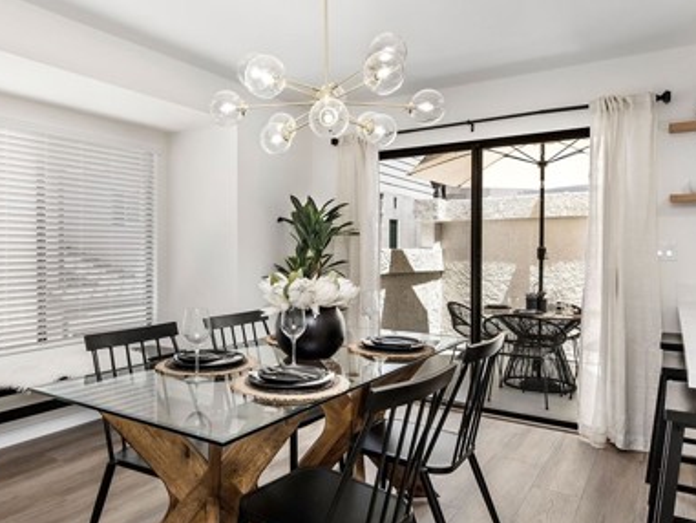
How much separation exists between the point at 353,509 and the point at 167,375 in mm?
884

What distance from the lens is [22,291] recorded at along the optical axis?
354 cm

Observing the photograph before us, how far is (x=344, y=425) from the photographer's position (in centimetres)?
239

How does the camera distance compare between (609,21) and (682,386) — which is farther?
(609,21)

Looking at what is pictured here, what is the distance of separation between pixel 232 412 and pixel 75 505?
156 centimetres

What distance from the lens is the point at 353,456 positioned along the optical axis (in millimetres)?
1605

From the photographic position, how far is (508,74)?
4141 mm

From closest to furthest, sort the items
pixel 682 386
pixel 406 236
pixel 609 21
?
pixel 682 386, pixel 609 21, pixel 406 236

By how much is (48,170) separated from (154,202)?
943mm

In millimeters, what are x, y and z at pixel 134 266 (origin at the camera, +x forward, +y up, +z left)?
(4339, -36, 1749)

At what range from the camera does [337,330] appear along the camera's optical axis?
245 cm

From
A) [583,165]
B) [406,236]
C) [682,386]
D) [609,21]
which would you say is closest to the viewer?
[682,386]

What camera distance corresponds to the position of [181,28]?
3.17 meters

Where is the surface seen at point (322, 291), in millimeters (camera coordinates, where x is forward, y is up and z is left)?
(2327, -126, 116)

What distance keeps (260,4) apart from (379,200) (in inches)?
86.5

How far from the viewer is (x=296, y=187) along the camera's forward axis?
4809mm

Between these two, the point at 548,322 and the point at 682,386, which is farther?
the point at 548,322

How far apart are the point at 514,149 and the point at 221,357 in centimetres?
295

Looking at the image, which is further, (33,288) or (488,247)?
(488,247)

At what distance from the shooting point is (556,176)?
165 inches

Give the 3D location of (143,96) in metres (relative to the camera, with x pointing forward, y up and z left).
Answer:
(3.46, 1.08, 1.34)

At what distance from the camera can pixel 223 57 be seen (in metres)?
3.68

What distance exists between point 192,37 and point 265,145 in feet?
3.58
